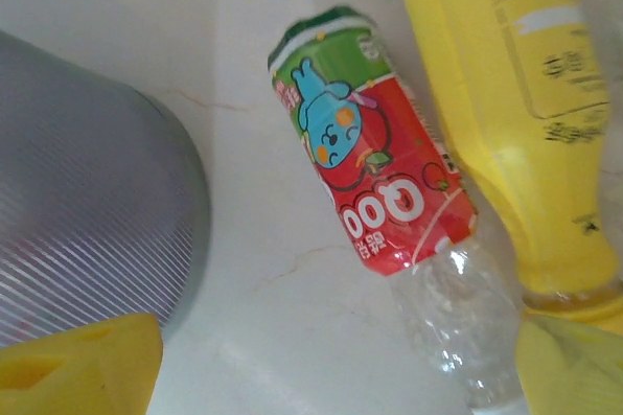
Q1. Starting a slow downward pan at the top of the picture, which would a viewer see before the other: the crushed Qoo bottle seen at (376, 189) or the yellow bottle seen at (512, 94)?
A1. The yellow bottle

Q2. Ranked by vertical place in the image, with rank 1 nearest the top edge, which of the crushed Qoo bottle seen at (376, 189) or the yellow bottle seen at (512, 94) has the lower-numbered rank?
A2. The yellow bottle

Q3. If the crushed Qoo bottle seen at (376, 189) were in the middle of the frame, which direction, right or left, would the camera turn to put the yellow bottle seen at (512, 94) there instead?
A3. Right

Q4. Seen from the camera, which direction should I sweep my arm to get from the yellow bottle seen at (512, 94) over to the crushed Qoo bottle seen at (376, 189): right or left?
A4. Left

